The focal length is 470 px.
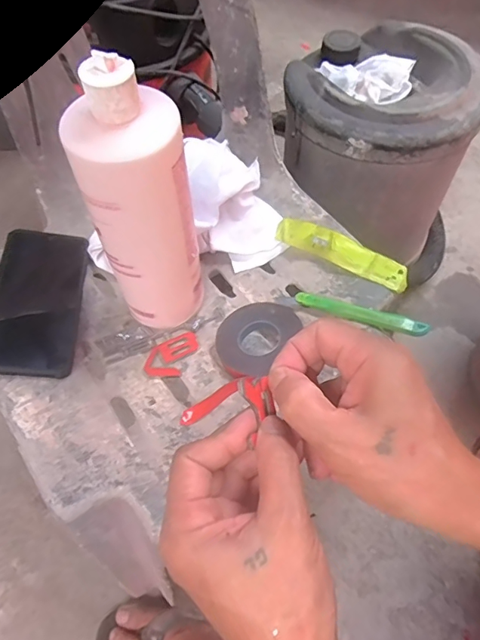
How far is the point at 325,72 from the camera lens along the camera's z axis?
687 mm

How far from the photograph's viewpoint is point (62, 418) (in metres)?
0.398

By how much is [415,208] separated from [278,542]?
628 mm

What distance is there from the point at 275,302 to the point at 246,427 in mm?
228

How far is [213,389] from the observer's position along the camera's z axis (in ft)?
1.399

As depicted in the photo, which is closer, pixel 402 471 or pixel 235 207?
pixel 402 471

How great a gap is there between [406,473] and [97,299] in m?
0.367

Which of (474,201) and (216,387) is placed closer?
(216,387)

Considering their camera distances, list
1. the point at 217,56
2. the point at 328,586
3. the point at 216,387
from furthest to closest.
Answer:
the point at 217,56
the point at 216,387
the point at 328,586

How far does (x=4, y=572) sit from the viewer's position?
2.228 ft

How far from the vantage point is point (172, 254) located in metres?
0.384

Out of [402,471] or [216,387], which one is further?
[216,387]

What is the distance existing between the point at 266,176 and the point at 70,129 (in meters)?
0.281

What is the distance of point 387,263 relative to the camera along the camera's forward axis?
0.460 metres

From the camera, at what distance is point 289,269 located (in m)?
0.492

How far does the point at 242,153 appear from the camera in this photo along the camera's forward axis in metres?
0.547

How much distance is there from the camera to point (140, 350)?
456 millimetres

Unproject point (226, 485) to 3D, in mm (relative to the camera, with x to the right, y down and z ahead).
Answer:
(-8, 96, 270)

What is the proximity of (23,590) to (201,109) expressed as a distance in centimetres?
76.7

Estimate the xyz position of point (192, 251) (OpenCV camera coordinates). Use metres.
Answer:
(-0.041, -0.059, 0.404)

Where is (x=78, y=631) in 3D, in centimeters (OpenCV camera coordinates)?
(-22.4, 43.1, 64.7)

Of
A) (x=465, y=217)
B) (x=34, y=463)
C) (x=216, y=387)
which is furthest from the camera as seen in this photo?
(x=465, y=217)

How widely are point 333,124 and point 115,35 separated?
0.341 m
